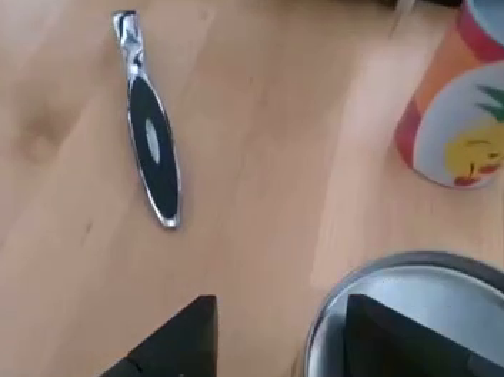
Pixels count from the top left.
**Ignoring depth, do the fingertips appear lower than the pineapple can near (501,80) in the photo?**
yes

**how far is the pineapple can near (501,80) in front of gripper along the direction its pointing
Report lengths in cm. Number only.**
10.6

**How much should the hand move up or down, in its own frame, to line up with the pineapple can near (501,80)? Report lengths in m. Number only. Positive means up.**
0.051

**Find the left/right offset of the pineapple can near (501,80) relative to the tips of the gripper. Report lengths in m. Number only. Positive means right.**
0.096

